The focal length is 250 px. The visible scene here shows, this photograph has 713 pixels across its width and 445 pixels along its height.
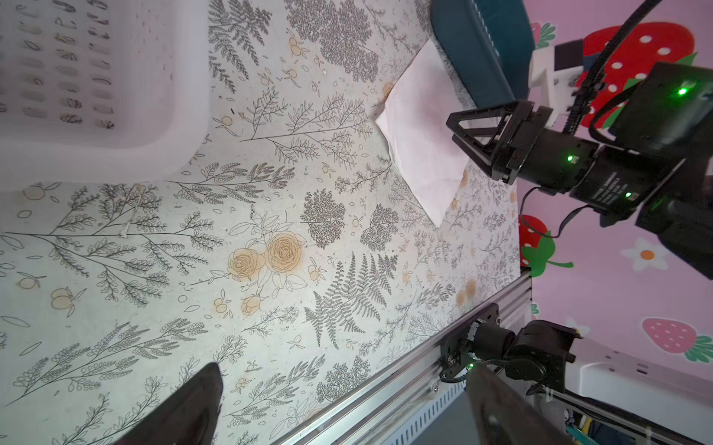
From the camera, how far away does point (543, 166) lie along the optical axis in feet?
0.914

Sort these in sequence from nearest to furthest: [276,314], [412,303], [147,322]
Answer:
[147,322] < [276,314] < [412,303]

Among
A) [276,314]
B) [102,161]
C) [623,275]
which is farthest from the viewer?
[623,275]

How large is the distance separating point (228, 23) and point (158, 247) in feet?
0.641

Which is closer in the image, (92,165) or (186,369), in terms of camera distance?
(92,165)

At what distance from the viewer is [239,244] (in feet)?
0.771

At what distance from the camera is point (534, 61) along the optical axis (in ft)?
0.953

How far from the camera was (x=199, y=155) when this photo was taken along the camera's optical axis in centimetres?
21.5

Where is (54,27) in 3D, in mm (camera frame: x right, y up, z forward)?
(-188, 126, 162)

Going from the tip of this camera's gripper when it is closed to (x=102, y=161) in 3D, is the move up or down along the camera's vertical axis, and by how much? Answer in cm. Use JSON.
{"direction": "up", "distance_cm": 8.0}

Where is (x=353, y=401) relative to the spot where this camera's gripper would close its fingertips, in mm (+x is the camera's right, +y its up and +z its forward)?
(10, -150, 225)

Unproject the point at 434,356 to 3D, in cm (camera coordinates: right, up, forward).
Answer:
(14.9, -19.5, 42.1)

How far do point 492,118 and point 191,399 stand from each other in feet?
1.218

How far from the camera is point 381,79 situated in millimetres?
336

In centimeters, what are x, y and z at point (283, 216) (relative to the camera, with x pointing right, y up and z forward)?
(-6.5, 1.7, 25.8)

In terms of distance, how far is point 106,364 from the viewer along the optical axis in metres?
0.183

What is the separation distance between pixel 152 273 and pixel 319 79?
243mm

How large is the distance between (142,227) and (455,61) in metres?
0.488

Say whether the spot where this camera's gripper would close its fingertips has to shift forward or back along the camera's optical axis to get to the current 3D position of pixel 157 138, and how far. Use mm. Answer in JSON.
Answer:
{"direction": "forward", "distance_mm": 22}

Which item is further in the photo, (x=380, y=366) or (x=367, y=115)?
(x=380, y=366)

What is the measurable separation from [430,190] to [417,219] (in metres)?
0.056

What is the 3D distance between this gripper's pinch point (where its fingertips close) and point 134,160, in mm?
125

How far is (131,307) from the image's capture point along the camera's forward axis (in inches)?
7.52

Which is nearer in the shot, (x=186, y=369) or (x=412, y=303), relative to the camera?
(x=186, y=369)

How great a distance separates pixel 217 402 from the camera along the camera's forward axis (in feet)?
0.296

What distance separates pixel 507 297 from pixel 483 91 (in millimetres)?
425

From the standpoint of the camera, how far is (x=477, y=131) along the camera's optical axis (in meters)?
0.325
